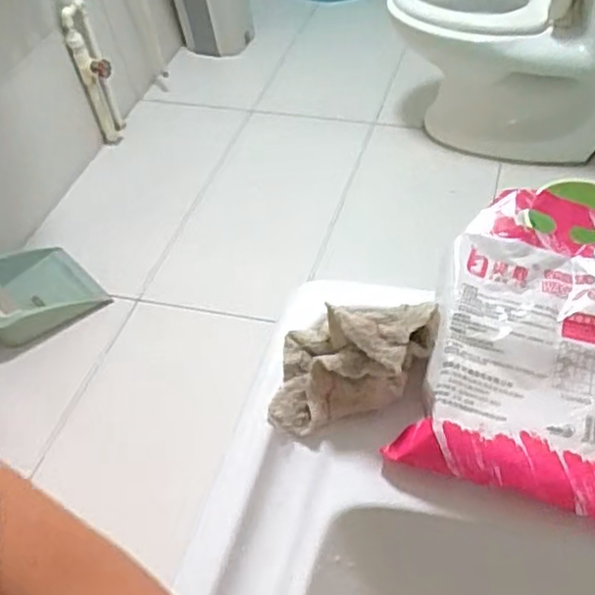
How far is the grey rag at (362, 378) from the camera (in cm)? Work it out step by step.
Opposite edges: (282, 353), (429, 353)
Actual size ≈ 10.4 cm
Apparent size = 429 − 282 = 147 px
Focal length ≈ 690 px
Depth = focal length × actual size / apparent size = 690 × 10.4 / 147 = 48.8 cm
